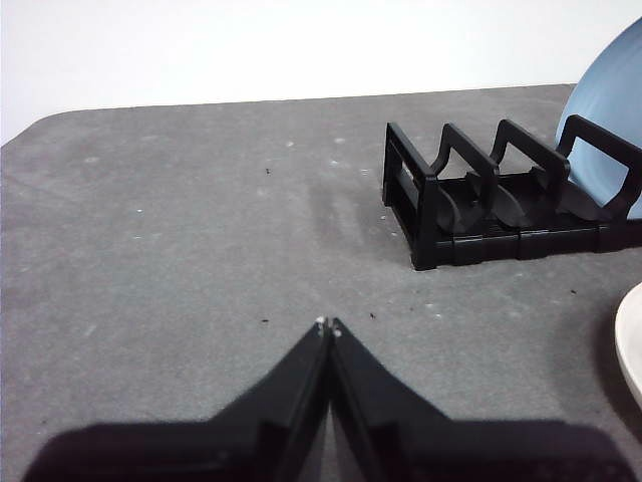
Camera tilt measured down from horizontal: 33°
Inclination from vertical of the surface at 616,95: 28°
